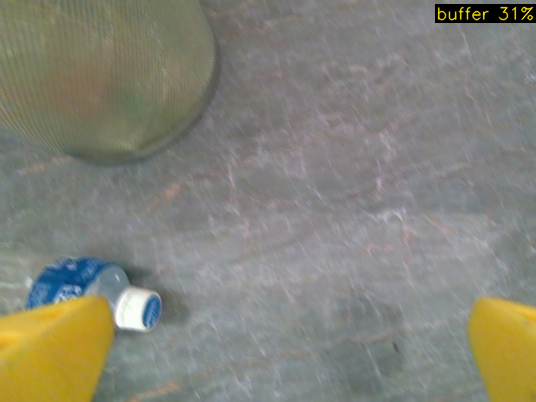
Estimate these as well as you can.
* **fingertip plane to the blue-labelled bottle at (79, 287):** 138 millimetres
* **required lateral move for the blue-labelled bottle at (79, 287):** Left
